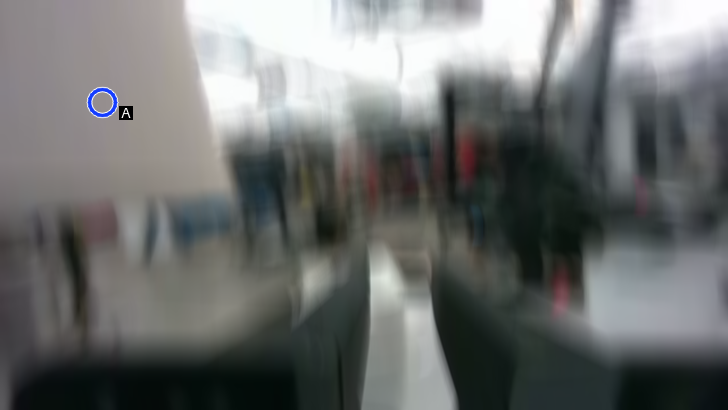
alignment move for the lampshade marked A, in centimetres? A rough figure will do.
The offset is 13 cm left and 4 cm up.
